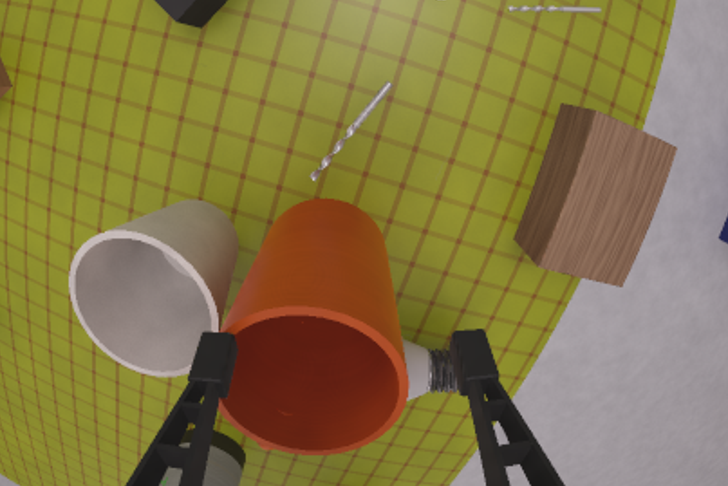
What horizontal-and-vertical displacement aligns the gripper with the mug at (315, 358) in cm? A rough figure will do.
1 cm to the left / 6 cm down
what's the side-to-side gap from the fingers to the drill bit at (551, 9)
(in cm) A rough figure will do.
11 cm to the right
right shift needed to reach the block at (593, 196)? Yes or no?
yes
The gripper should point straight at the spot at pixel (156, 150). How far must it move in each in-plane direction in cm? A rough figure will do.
10 cm to the left / 1 cm up
